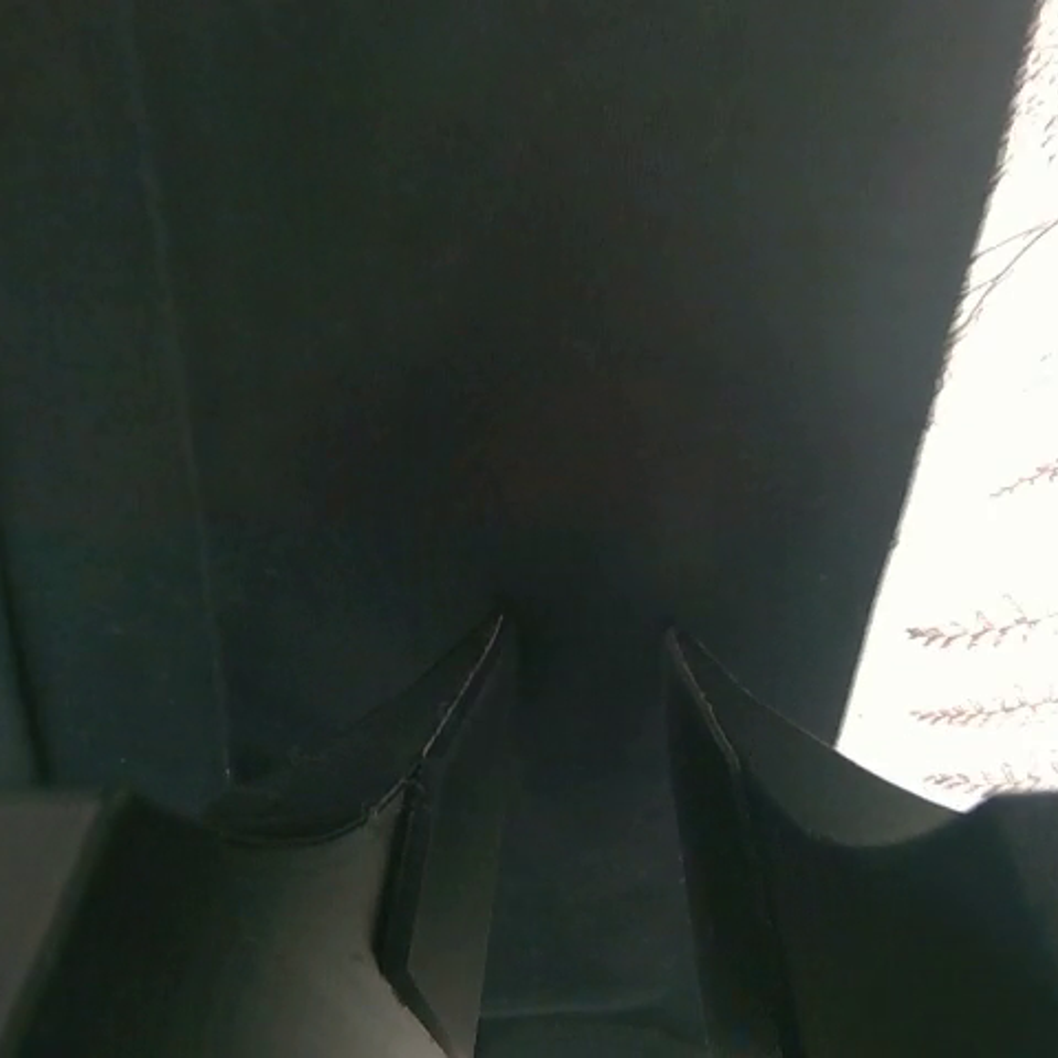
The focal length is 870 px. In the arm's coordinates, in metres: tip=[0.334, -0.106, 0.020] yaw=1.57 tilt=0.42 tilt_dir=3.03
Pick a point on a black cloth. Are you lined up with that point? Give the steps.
Black cloth: pixel (457, 289)
Going straight down, the gripper lands at: (582, 625)
Offset right in the picture ≈ -0.018 m
Offset up in the picture ≈ 0.059 m
Picture right, in the arm's axes = (cos(yaw), sin(yaw)) = (cos(1.57), sin(1.57)) = (0.001, 1.000)
Picture up, in the arm's axes = (-sin(yaw), cos(yaw)) = (-1.000, 0.001)
Move = offset right × picture right + offset up × picture up = -0.018 × (0.001, 1.000) + 0.059 × (-1.000, 0.001) = (-0.059, -0.018) m
Target = tip + move = (0.334, -0.106) + (-0.059, -0.018) = (0.275, -0.124) m
Distance to move = √((-0.059)² + (-0.018)²) = 0.062 m
Lined up (within 0.02 m)? 0.062 ≥ 0.02, so no
